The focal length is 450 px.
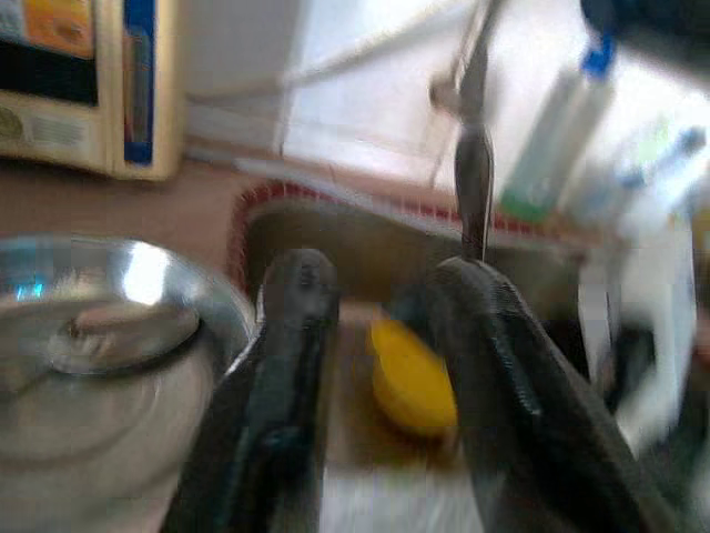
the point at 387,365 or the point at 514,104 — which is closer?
the point at 387,365

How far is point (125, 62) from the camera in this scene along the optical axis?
27.5 centimetres

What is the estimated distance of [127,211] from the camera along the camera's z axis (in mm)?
314

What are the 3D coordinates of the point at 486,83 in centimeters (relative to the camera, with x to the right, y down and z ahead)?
(14.4, -20.8, 50.3)

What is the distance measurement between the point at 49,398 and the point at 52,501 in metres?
0.047

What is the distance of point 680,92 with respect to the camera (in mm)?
493

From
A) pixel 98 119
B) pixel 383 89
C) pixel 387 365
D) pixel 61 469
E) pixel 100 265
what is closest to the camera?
pixel 61 469

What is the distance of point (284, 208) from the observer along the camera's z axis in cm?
42.9

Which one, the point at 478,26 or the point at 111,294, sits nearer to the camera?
the point at 111,294

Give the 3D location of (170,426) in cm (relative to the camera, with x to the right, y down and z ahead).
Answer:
(-8.2, 6.9, 19.2)

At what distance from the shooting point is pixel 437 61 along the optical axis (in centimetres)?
47.8

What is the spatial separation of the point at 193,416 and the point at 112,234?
5.96 inches

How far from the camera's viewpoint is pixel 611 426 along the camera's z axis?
60mm

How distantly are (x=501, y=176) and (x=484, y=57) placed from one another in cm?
15.7

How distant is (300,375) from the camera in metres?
0.063

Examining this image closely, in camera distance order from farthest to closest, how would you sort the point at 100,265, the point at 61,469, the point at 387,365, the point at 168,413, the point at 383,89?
the point at 383,89 → the point at 387,365 → the point at 100,265 → the point at 168,413 → the point at 61,469

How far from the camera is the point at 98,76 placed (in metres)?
0.274

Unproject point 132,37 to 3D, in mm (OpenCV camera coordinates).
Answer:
(-139, -140, 269)

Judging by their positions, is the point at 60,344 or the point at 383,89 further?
the point at 383,89

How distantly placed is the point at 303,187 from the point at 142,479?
0.321 metres

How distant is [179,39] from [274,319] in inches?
11.20

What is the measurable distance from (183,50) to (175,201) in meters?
0.108

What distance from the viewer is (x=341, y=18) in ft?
1.425
